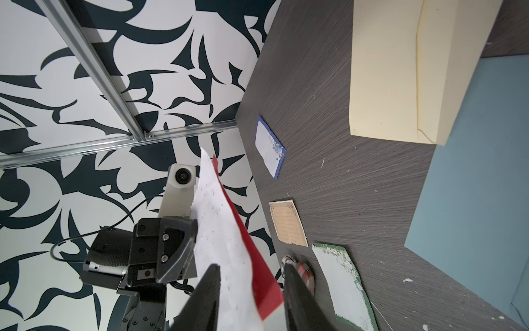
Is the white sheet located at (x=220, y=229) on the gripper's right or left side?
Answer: left
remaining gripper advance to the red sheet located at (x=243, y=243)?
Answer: 18 millimetres
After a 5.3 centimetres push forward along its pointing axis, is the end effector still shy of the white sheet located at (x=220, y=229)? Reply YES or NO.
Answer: NO
